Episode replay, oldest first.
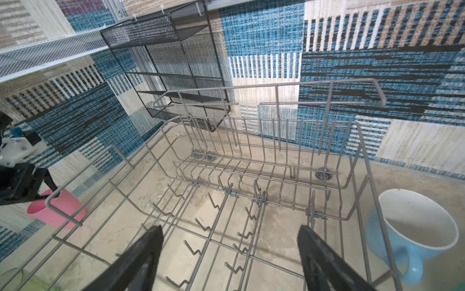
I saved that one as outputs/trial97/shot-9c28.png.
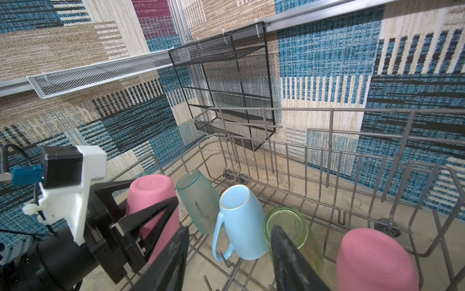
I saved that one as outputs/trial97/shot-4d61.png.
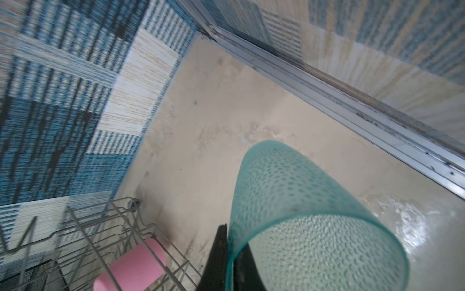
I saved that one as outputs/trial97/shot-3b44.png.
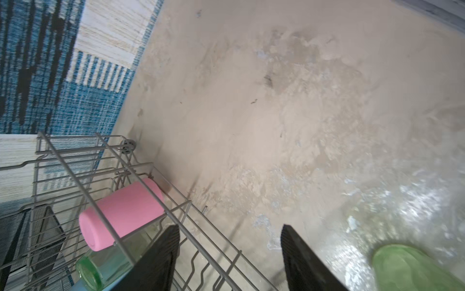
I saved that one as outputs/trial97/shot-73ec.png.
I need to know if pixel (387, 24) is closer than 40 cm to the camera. Yep.
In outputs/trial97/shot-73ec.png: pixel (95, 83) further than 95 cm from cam Nope.
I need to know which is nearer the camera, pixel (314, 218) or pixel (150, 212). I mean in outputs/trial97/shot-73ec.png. Pixel (314, 218).
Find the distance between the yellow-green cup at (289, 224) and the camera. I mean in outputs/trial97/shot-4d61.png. 23.5 cm.
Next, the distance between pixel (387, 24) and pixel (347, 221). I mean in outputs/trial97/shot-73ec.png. 23.1 cm.
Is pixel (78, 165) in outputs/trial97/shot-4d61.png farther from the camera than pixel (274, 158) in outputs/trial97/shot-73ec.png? Nope.
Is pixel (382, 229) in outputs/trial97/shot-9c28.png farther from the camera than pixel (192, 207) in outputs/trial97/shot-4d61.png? Nope.
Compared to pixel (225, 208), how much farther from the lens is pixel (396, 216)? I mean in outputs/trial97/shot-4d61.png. 8.0 cm.
